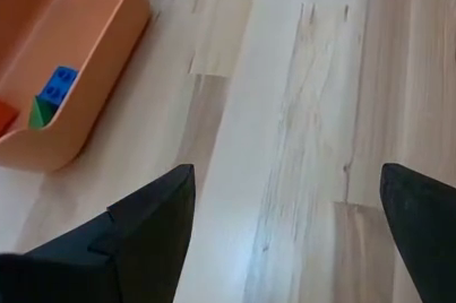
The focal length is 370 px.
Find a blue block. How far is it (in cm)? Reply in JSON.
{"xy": [60, 83], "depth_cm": 29.5}
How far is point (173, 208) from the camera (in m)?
0.085
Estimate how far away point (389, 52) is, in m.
0.279
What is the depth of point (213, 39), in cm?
31.3
